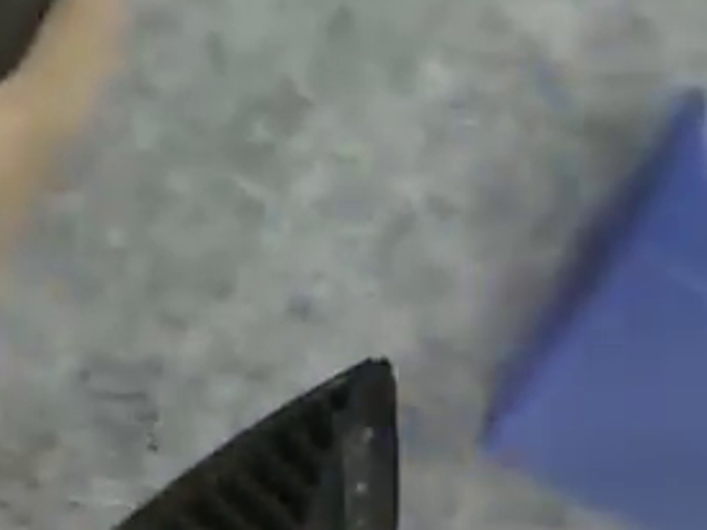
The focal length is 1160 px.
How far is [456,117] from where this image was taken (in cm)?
12.9

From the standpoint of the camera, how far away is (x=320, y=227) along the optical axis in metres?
0.137

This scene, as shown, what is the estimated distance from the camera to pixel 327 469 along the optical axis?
0.113 m

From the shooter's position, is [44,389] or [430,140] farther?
[44,389]

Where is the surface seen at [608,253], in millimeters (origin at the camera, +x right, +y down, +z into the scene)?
(30, -1, 136)

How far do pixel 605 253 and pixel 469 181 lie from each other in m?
0.019

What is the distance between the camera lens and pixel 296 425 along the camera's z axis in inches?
4.61

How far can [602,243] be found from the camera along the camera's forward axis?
135mm

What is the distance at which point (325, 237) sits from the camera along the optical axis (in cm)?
13.8

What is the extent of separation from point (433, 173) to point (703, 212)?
32 millimetres

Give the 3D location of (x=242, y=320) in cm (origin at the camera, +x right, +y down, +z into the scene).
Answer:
(-1.3, 0.7, 14.4)

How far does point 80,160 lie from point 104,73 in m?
0.011

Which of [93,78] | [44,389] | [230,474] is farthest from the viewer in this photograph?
[44,389]

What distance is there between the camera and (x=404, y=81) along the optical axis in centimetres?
12.7

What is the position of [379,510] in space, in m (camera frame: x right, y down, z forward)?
(0.003, 0.025, 0.122)

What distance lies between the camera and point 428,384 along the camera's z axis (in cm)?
14.7

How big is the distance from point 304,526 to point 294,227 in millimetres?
42

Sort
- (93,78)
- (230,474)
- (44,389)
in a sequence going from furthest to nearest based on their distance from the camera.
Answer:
(44,389) > (93,78) > (230,474)

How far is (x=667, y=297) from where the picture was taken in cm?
13.8

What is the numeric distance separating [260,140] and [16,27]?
1.12 inches

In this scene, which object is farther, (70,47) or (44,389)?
(44,389)

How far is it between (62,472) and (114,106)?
2.09 inches

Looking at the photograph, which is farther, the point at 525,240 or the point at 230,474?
the point at 525,240
